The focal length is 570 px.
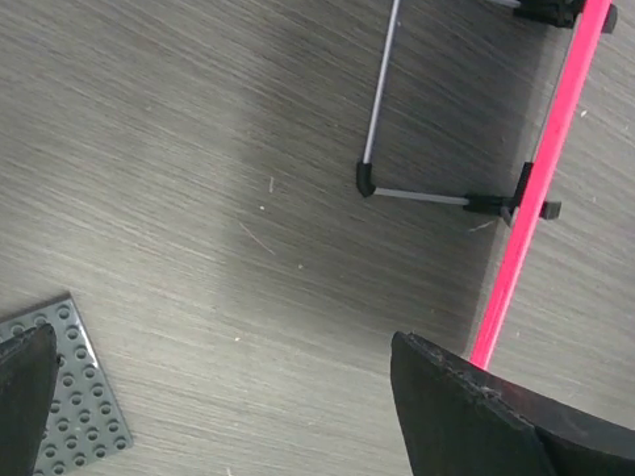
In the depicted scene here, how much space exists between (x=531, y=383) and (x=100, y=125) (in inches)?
17.54

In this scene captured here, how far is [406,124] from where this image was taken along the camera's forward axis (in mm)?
443

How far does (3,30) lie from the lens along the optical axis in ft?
1.055

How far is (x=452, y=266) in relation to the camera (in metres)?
0.489

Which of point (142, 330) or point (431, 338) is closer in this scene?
point (142, 330)

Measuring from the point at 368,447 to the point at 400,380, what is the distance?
0.388 m

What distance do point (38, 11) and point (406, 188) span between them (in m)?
0.285

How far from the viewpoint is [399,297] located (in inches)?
18.75

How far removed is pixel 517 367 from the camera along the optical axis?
0.545 metres

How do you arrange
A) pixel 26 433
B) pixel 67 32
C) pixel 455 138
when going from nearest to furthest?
pixel 26 433 < pixel 67 32 < pixel 455 138

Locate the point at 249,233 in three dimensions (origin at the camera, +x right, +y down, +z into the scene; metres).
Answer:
(-0.051, -0.003, 0.413)

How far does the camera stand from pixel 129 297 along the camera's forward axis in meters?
0.387

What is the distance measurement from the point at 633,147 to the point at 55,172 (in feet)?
1.553

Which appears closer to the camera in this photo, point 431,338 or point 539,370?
point 431,338

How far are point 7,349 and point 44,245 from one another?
271 mm

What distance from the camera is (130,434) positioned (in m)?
0.411

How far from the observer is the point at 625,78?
51.2cm

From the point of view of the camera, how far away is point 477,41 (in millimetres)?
450

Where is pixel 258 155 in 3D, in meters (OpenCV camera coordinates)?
(-0.043, -0.057, 0.402)

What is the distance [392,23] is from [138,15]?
0.579 ft

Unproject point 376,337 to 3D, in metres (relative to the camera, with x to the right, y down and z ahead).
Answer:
(0.047, 0.082, 0.477)

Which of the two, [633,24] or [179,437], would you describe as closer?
[179,437]

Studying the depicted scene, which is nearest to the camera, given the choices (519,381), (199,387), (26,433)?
(26,433)
